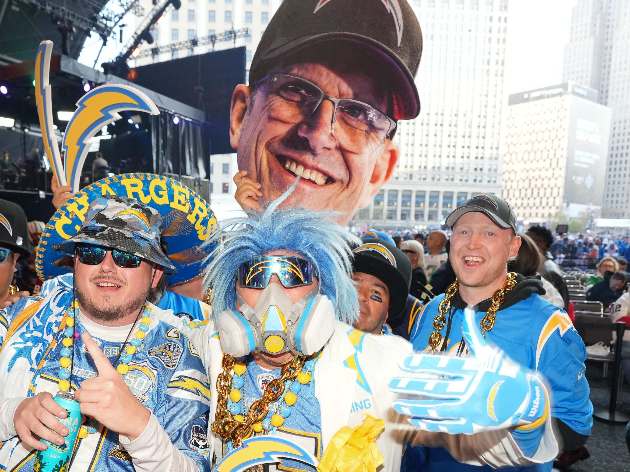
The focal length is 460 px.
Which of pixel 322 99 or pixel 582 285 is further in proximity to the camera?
pixel 582 285

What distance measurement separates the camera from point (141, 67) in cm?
1607

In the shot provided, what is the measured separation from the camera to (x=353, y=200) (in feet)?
12.6

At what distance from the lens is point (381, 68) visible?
148 inches

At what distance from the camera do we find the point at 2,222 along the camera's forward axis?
2.27m

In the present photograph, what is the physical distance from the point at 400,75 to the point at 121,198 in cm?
273

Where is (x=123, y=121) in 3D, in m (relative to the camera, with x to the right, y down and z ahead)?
(-6.31, -3.75, 14.49)

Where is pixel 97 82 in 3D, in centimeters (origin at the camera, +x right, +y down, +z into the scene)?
(-585, -408, 1177)

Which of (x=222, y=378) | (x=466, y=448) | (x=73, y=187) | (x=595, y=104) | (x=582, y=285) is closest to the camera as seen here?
(x=466, y=448)

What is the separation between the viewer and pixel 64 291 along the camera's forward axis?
162cm

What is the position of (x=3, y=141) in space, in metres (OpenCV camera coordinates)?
(-12.07, -3.68, 16.40)

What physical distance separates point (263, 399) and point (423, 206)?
2208 centimetres

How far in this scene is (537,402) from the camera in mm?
1090

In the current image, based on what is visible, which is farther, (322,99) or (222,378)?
(322,99)

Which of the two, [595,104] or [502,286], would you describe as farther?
[595,104]

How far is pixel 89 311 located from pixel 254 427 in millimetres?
683

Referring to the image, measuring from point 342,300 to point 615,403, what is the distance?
5834mm

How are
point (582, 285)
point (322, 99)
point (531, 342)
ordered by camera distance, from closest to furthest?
point (531, 342) < point (322, 99) < point (582, 285)

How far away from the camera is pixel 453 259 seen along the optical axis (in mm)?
2394

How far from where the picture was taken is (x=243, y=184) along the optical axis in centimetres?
387

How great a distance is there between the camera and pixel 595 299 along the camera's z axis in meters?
9.02

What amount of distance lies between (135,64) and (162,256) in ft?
76.3

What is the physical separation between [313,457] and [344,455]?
202 mm
